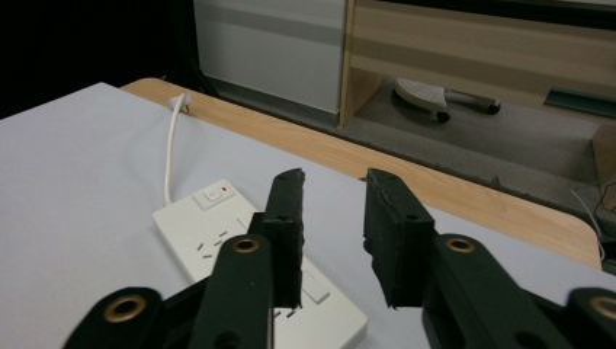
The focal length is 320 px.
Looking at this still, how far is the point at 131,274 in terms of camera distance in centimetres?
28.9

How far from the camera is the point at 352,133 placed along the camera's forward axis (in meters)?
1.622

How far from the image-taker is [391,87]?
201.9cm

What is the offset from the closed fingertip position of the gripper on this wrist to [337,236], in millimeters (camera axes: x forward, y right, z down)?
(213, 23, 55)

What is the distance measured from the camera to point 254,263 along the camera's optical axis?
6.4cm

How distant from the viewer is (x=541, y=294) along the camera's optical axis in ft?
0.907

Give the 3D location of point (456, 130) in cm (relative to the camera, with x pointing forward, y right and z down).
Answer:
(164.9, 78.8, -23.7)

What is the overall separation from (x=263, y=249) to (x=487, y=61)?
1361 millimetres

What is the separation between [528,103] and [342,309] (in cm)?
128.6

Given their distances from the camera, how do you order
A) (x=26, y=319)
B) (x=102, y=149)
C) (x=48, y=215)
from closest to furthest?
1. (x=26, y=319)
2. (x=48, y=215)
3. (x=102, y=149)

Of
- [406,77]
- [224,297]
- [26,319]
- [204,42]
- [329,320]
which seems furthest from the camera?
[204,42]

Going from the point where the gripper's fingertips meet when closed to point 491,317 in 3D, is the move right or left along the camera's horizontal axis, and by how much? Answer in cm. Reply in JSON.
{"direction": "right", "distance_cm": 2.0}

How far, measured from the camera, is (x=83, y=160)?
41.7 cm

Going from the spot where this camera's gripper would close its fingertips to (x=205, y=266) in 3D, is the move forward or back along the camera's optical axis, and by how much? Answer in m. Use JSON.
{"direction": "forward", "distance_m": 0.156}

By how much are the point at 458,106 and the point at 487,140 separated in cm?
35.3

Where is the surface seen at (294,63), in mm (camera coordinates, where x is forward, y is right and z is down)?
(1539, -61, -548)

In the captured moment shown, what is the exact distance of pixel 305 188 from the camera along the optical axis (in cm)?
38.0

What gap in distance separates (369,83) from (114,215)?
1627mm

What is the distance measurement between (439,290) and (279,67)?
164.0 centimetres

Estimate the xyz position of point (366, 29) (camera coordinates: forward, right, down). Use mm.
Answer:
(1312, 251, -608)

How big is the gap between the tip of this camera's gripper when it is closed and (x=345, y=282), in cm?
19.5

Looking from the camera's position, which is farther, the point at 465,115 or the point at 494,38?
the point at 465,115

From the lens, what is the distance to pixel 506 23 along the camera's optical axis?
3.525ft

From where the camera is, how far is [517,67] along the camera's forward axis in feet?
3.697

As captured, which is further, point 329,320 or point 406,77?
point 406,77

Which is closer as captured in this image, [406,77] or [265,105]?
[406,77]

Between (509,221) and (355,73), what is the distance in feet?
4.162
